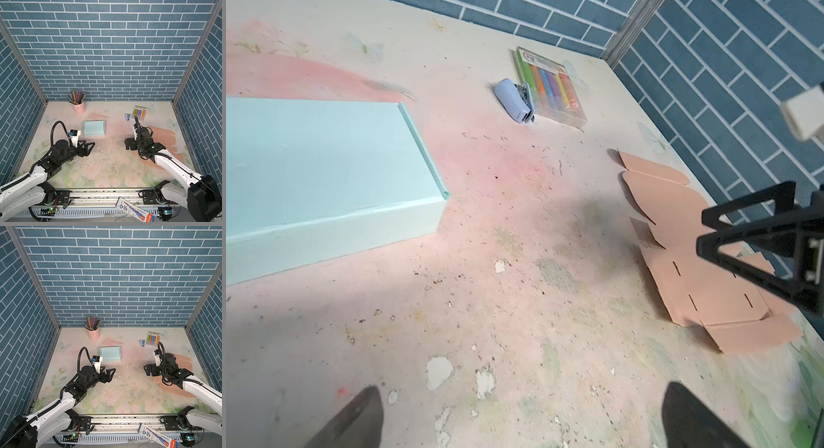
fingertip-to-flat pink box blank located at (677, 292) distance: 388 mm
